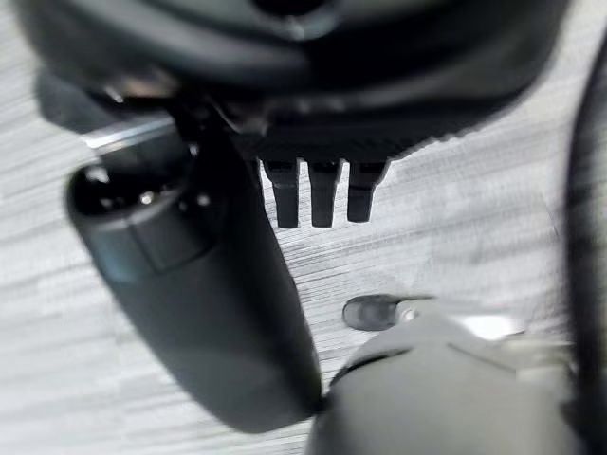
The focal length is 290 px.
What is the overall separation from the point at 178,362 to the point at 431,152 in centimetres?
60.6

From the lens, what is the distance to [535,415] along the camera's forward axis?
4.35 inches

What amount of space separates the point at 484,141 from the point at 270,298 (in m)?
0.633

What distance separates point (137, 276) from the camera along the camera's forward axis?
0.062 m

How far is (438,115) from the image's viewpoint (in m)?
0.062

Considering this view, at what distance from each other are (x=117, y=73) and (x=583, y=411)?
0.193 metres

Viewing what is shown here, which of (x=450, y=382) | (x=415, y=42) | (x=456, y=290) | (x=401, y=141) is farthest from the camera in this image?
(x=456, y=290)

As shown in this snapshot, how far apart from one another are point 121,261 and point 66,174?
2.789 ft

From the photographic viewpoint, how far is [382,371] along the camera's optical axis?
5.44 inches

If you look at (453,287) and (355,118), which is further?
(453,287)

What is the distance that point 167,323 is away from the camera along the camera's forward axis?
7.0 cm

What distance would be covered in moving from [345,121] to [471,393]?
12.3cm

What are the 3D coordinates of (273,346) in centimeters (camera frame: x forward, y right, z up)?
(8.1, -0.8, -3.1)

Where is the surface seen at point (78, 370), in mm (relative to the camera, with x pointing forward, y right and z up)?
(650, -512, -303)

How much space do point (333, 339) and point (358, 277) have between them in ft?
0.429

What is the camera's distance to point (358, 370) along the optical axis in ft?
0.471

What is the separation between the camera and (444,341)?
15.3 cm

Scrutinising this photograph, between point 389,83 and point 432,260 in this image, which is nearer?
point 389,83

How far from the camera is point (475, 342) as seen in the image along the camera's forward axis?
0.154 metres

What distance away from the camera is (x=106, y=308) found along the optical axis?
0.648 metres

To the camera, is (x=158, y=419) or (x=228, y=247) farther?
(x=158, y=419)

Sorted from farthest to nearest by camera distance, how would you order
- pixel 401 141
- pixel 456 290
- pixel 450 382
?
pixel 456 290 → pixel 450 382 → pixel 401 141

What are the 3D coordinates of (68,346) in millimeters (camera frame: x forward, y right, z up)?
(658, -540, -252)
